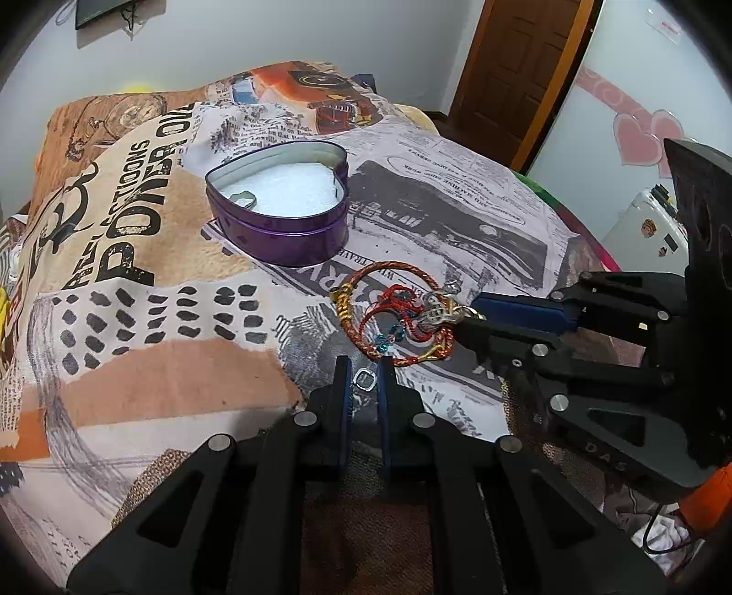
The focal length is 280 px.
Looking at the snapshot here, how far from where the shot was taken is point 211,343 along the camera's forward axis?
10.8 cm

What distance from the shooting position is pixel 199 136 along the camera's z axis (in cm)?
20.1

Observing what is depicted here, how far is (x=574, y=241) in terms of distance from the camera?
0.209m

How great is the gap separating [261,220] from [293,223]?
18 millimetres

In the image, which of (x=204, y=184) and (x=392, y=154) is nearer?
(x=204, y=184)

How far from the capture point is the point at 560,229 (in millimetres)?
228

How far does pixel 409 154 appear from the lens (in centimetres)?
24.8

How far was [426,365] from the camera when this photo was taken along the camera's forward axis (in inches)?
5.04

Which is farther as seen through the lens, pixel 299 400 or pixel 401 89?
pixel 401 89

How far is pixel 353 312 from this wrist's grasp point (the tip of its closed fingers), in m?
0.029

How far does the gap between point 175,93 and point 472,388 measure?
878mm

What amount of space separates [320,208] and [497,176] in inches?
8.33

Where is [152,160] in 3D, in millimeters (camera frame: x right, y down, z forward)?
(-206, -129, 189)

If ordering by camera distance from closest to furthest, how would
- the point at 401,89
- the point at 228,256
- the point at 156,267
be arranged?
the point at 156,267
the point at 228,256
the point at 401,89

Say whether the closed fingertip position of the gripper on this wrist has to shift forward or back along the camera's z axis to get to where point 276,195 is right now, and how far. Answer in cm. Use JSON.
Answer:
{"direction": "forward", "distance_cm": 3.6}

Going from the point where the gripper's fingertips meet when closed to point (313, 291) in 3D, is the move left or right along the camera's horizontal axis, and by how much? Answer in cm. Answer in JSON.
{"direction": "left", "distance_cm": 2.8}

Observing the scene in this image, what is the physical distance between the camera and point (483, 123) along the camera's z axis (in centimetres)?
158.8

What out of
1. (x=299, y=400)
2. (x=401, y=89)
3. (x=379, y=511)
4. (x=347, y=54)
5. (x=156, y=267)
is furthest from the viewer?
(x=401, y=89)

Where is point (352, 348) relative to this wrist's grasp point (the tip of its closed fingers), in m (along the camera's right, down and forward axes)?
(-0.007, -0.009, -0.001)

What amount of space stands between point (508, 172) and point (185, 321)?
0.340 meters

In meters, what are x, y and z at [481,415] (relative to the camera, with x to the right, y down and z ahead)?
(0.052, 0.054, 0.111)

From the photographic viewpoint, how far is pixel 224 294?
13.8 cm

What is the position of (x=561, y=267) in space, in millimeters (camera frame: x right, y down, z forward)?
(148, -20, 176)

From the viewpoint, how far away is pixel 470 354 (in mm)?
133

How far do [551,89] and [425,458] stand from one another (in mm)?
1252

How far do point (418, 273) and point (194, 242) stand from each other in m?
0.144

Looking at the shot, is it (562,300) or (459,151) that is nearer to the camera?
(562,300)
